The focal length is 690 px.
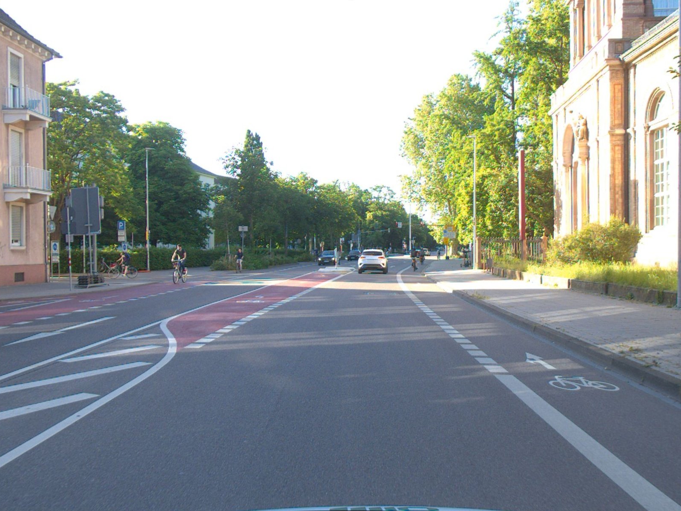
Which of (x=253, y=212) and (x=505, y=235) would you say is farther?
(x=253, y=212)

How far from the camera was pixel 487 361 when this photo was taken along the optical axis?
974 centimetres

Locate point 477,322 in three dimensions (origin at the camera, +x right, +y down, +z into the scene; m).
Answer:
(2.98, 1.39, 14.96)

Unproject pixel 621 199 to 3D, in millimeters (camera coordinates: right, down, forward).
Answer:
(13308, -2539, 32383)

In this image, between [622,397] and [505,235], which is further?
[505,235]

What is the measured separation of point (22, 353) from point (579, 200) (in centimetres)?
3173

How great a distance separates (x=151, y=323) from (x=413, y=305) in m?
7.88

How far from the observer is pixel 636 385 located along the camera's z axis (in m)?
8.17

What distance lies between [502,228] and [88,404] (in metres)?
43.8

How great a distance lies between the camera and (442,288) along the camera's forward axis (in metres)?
26.9

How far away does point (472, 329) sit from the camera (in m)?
13.6

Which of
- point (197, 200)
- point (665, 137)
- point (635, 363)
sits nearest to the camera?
point (635, 363)

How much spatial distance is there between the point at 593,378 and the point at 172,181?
61245 mm

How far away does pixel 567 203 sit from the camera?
4003cm

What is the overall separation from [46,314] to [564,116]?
33.1m

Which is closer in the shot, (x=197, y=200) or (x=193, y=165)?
(x=197, y=200)

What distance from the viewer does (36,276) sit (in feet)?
112

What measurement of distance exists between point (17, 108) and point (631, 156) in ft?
95.6

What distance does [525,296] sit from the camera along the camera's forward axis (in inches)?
800

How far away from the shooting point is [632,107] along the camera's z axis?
31.8 metres

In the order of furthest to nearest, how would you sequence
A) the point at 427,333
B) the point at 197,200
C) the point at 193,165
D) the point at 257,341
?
the point at 193,165 → the point at 197,200 → the point at 427,333 → the point at 257,341

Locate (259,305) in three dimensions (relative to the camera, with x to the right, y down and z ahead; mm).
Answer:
(-2193, 1299, 18711)

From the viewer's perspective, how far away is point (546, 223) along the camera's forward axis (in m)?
46.2
